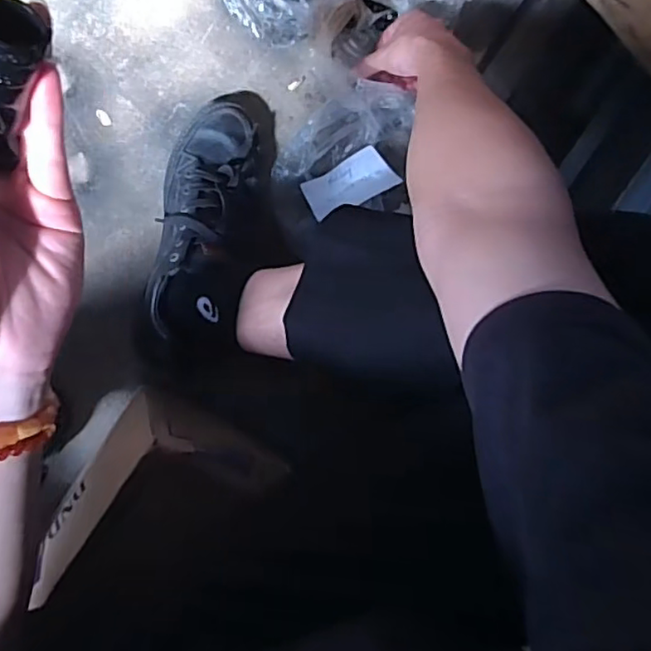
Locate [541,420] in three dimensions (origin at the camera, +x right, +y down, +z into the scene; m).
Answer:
(0.075, 0.030, 0.244)

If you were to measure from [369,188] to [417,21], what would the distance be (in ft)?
0.545

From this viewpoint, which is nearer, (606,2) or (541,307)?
(541,307)

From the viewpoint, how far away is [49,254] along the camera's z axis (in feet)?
0.815

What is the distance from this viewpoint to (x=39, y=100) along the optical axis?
214 mm

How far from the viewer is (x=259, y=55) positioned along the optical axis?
23.61 inches

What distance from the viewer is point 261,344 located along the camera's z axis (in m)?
0.491

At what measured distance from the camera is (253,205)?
0.598 meters

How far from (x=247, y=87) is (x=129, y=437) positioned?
14.55 inches

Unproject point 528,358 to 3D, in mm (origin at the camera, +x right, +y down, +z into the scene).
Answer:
(77, 9, 260)

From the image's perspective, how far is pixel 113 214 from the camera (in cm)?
59.7

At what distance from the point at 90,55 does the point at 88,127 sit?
2.92 inches

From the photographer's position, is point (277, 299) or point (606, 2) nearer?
point (277, 299)

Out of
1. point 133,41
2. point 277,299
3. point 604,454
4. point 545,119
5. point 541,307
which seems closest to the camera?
point 604,454

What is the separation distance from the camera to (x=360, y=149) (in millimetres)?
637

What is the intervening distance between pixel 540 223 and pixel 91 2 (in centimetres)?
49.0

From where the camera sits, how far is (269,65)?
1.985 ft

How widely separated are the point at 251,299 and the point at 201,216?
0.104 m

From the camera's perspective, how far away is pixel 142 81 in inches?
22.60

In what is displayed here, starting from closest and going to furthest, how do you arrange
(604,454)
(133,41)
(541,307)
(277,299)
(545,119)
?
1. (604,454)
2. (541,307)
3. (277,299)
4. (133,41)
5. (545,119)

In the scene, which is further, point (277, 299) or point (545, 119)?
point (545, 119)

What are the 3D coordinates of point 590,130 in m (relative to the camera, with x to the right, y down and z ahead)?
(0.298, -0.229, 0.714)

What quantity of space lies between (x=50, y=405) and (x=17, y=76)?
15.2 centimetres
